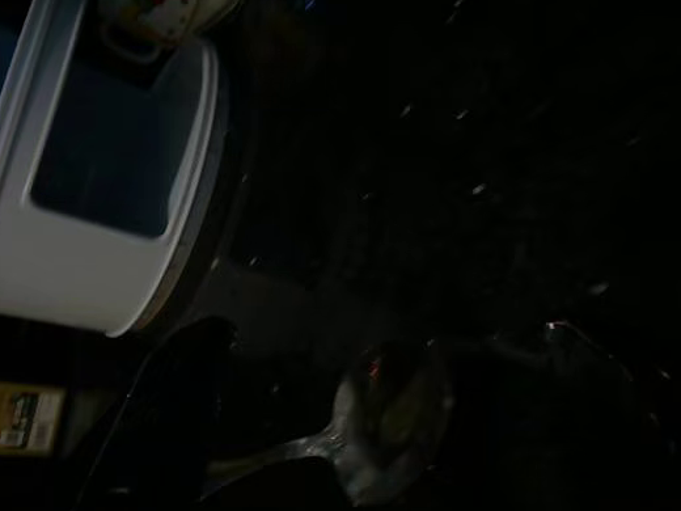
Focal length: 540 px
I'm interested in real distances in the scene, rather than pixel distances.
est. distance the point at column 434, row 330 to the point at column 367, row 168: 8 centimeters.
depth at the point at column 367, row 168: 20 centimeters.
line length the point at column 342, row 203 to the point at column 30, row 91: 19 centimeters.
